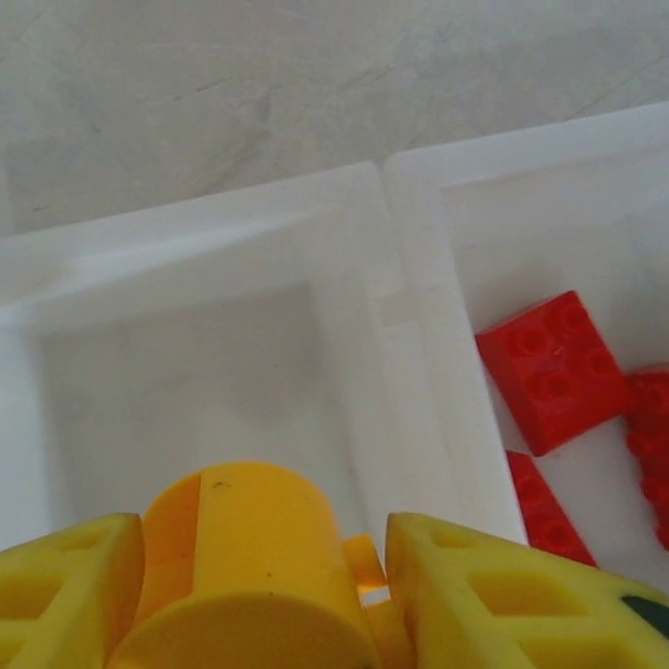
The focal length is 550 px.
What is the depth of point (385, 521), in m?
0.174
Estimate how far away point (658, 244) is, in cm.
18.9
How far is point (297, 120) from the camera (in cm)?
20.7
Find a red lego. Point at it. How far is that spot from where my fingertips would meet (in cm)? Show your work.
Where the fingertips would meet: at (262, 543), depth: about 9.3 cm
Red lego: at (562, 383), depth: about 17.6 cm
Forward = object depth - fingertip depth = 17.6 - 9.3 = 8.3 cm
Right of the fingertips: about 9.8 cm
Down from the fingertips: about -2.0 cm
Straight-line distance = sqrt(forward^2 + right^2 + down^2) = sqrt(8.3^2 + 9.8^2 + (-2.0)^2) = 13.0 cm
